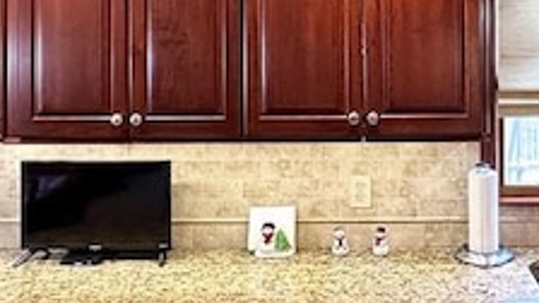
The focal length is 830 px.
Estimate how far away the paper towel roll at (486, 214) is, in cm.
288.9
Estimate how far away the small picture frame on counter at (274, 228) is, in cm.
300.0
